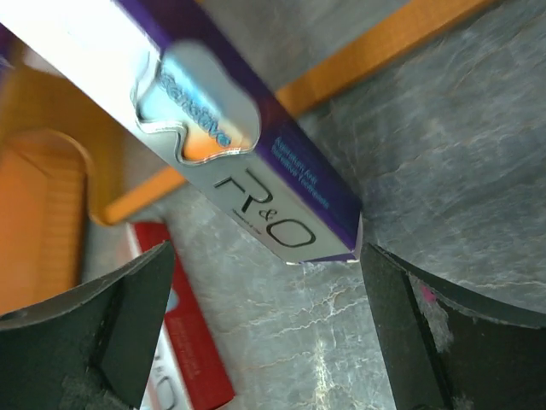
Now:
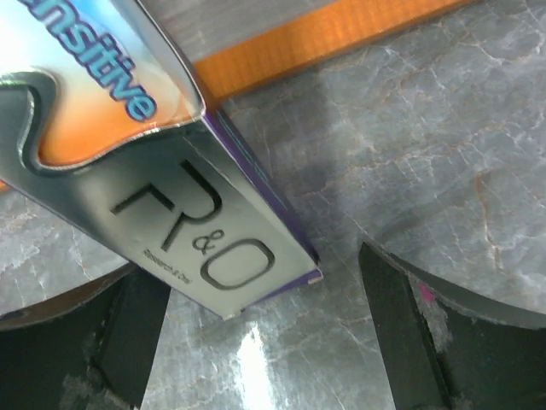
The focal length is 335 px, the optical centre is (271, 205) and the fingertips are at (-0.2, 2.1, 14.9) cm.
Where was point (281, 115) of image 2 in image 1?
[367, 109]
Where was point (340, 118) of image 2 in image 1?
[416, 106]
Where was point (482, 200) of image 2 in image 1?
out of view
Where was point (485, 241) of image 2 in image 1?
out of view
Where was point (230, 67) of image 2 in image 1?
[326, 75]
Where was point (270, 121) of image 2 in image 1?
[358, 115]
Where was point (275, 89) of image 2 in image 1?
[365, 86]
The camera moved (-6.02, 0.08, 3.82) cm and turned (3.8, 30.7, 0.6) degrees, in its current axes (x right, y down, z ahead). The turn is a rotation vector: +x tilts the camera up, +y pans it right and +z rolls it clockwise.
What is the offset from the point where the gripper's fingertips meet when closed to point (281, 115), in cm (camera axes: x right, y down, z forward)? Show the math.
Same point in image 1: (367, 109)
Lens distortion: small
With the camera's turn undone = (367, 109) rotated by (-3.8, -30.7, -0.6) degrees = (182, 134)
Disparity in x = 182 − 281 = -99 px
Pixels from centre = 182 − 271 = -89 px
Depth = (focal length × move right − pixels from centre × move ahead) ÷ disparity = (335 × (-6.02) − (-89) × 3.82) ÷ (-99) = (-2016.7 − (-339.98)) ÷ (-99) = -1676.72 ÷ (-99) = 16.9 cm
Right of the camera = (x − centre x) × depth ÷ focal length = (281 − 271) × 16.9 ÷ 335 = 0.5 cm
Down from the camera = (y − centre y) × depth ÷ focal length = (115 − 205) × 16.9 ÷ 335 = -4.5 cm
Offset = (right, down, depth) − fingertips = (0.5, -4.5, 16.9) − (-0.2, 2.1, 14.9) = (0.7, -6.6, 2.0) cm
Between the fingers? no
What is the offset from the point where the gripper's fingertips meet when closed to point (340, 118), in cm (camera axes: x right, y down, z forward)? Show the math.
Same point in image 1: (416, 106)
Lens distortion: small
With the camera's turn undone = (416, 106) rotated by (-3.8, -30.7, -0.6) degrees = (226, 136)
Disparity in x = 226 − 340 = -114 px
Pixels from centre = 226 − 271 = -45 px
Depth = (focal length × move right − pixels from centre × move ahead) ÷ disparity = (335 × (-6.02) − (-45) × 3.82) ÷ (-114) = (-2016.7 − (-171.9)) ÷ (-114) = -1844.8 ÷ (-114) = 16.2 cm
Right of the camera = (x − centre x) × depth ÷ focal length = (340 − 271) × 16.2 ÷ 335 = 3.3 cm
Down from the camera = (y − centre y) × depth ÷ focal length = (118 − 205) × 16.2 ÷ 335 = -4.2 cm
Offset = (right, down, depth) − fingertips = (3.3, -4.2, 16.2) − (-0.2, 2.1, 14.9) = (3.5, -6.3, 1.3) cm
Between the fingers? no
